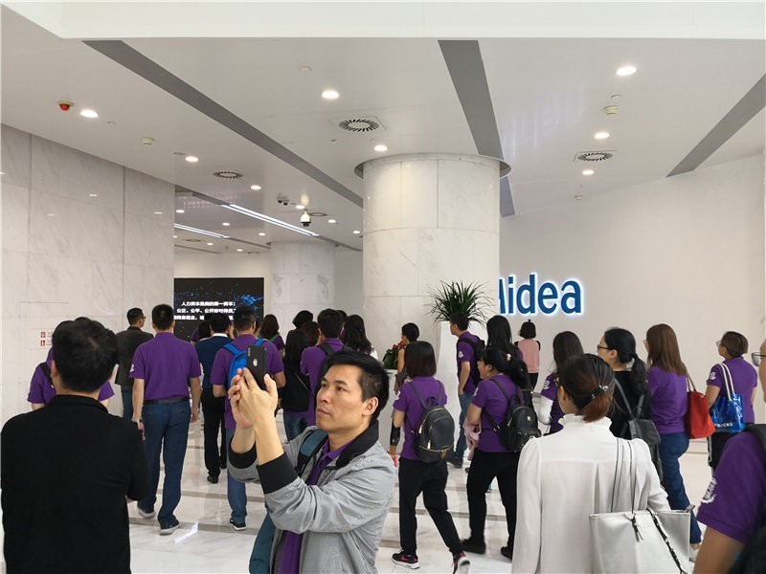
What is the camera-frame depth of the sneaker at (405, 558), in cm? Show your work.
Edge pixels: (391, 556), (419, 565)
Actual span across the view ≈ 19.9 cm
Span in the image = √((419 - 391)² + (565 - 556)²) = 29 px
Focal length ≈ 600 px
Depth = focal length × actual span / span in the image = 600 × 19.9 / 29 = 411.7 cm
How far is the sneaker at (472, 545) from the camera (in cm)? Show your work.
Edge pixels: (461, 543), (486, 548)
Actual span across the view ≈ 18.0 cm
Span in the image = √((486 - 461)² + (548 - 543)²) = 25 px
Depth = focal length × actual span / span in the image = 600 × 18.0 / 25 = 432.0 cm
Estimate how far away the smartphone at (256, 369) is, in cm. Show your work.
Edge pixels: (261, 343), (261, 389)
Actual span across the view ≈ 11.6 cm
Span in the image = 389 - 343 = 46 px
Depth = focal length × actual span / span in the image = 600 × 11.6 / 46 = 151.3 cm
